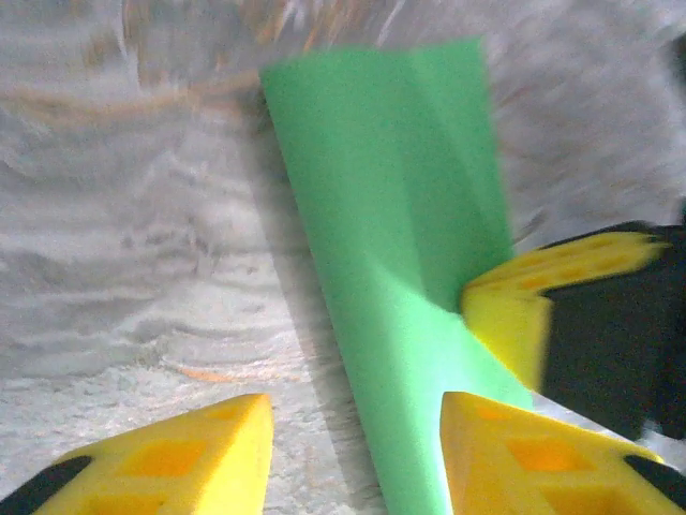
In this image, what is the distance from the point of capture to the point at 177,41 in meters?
0.11

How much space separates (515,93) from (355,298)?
0.10 m

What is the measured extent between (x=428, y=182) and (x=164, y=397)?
0.11 metres

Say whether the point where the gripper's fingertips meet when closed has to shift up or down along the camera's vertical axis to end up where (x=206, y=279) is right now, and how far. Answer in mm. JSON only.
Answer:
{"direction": "up", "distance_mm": 29}

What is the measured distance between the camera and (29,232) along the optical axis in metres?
0.10

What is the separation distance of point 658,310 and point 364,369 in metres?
0.09

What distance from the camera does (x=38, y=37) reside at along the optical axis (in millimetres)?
96

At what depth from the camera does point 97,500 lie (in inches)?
2.21

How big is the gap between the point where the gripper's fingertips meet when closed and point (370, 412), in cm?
6.3

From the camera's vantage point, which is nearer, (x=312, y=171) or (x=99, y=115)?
(x=99, y=115)

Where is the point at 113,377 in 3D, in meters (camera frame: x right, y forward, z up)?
(-0.065, 0.115, -0.033)

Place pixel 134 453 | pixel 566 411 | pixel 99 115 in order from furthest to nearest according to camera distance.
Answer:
pixel 566 411, pixel 99 115, pixel 134 453

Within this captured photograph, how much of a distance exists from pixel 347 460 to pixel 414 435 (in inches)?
1.05

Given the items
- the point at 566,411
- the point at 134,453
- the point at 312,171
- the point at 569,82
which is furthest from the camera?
the point at 566,411

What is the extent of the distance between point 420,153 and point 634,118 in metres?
0.13

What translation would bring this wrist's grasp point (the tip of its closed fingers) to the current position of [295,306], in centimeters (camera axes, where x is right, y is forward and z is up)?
(-1.8, 4.2, 2.0)

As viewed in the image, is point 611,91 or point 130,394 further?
point 611,91

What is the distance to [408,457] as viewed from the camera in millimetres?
160

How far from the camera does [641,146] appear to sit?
20.3 cm

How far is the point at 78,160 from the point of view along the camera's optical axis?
0.339 ft

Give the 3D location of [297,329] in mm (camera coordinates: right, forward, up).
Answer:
(-17, 137, -23)

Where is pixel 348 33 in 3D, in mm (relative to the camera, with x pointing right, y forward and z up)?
(0, 129, 69)

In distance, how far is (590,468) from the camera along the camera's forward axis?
0.06 metres

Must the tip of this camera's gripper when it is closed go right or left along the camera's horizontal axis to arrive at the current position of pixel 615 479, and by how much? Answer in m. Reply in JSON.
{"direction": "right", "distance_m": 0.036}

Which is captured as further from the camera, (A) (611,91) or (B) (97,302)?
(A) (611,91)

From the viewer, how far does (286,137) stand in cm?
12.4

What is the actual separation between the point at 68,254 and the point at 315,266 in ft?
0.22
